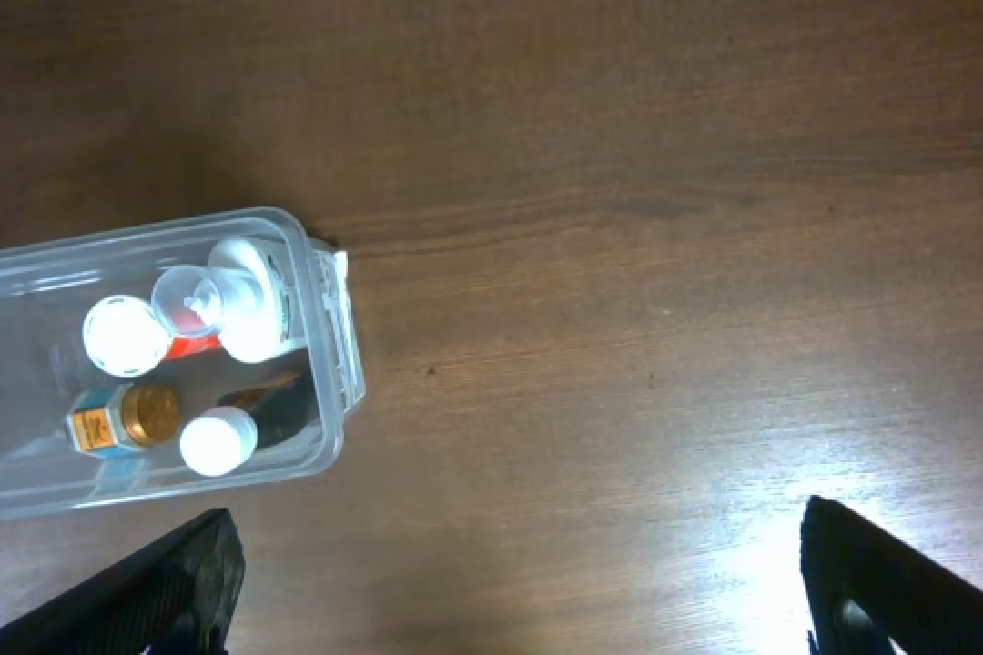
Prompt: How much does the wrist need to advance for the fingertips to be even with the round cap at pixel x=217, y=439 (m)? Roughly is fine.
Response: Approximately 0.16 m

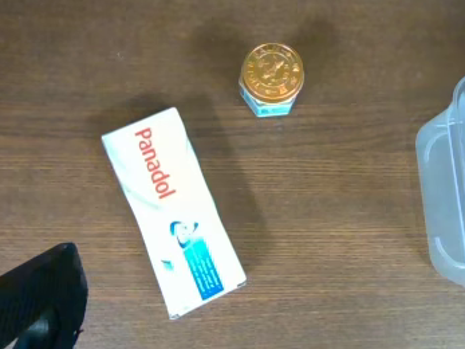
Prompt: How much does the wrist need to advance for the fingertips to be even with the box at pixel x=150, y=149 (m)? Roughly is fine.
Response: Approximately 0.17 m

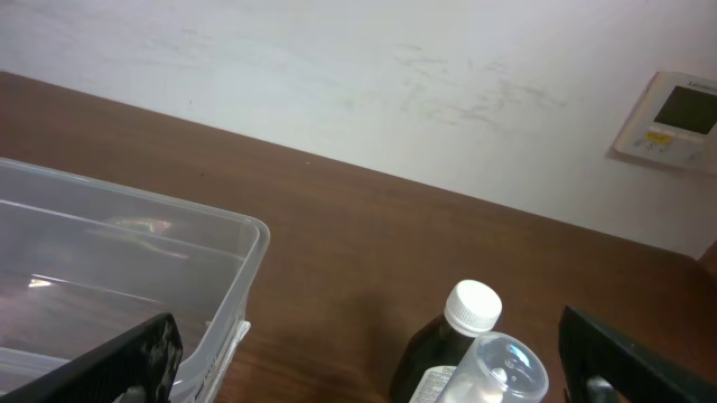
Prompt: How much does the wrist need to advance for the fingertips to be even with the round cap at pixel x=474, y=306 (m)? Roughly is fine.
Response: Approximately 0.10 m

